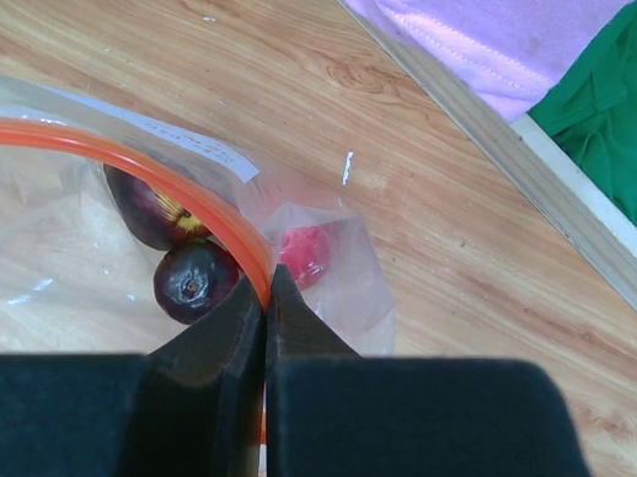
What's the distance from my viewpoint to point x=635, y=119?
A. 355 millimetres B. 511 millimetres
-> A. 355 millimetres
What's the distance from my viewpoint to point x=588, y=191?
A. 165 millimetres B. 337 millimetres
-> B. 337 millimetres
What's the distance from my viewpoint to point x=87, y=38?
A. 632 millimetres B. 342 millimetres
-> B. 342 millimetres
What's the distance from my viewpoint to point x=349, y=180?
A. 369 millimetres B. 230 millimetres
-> A. 369 millimetres
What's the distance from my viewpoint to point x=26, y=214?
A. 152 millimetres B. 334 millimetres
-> B. 334 millimetres
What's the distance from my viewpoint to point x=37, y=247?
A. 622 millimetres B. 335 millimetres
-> B. 335 millimetres
